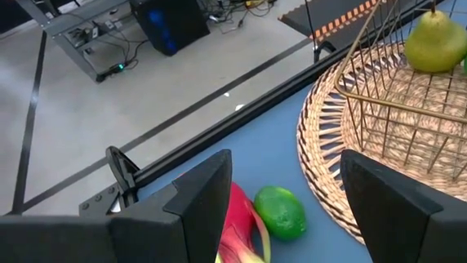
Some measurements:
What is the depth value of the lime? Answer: 289 mm
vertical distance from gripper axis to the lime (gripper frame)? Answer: down 140 mm
